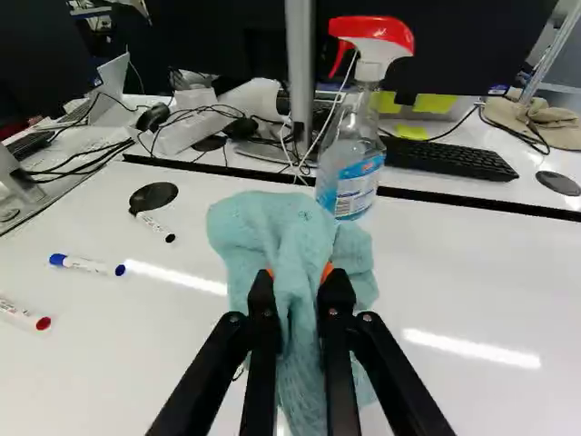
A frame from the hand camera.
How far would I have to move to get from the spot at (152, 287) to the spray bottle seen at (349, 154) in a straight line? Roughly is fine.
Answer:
My estimate is 328 mm.
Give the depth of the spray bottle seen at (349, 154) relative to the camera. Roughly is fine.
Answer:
It's about 297 mm away.
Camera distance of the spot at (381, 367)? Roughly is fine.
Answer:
I'd say 101 mm.
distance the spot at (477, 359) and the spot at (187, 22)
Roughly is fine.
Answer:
700 mm
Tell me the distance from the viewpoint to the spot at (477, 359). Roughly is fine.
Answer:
Approximately 239 mm.
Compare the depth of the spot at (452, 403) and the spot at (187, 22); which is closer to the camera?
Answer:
The spot at (452, 403) is in front.
